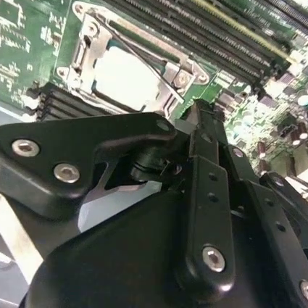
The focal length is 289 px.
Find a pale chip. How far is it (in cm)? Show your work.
Location: (124, 75)
Edge pixels: (96, 64), (157, 94)
Size in pixels = sqrt((157 - 96)^2 + (94 - 64)^2) = 68 px
Actual size: about 4.8 cm
Depth = focal length * actual size / size in pixels = 289 * 4.8 / 68 = 20.4 cm
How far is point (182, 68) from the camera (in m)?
0.200
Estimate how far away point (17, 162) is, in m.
0.065
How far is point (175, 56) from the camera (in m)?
0.196
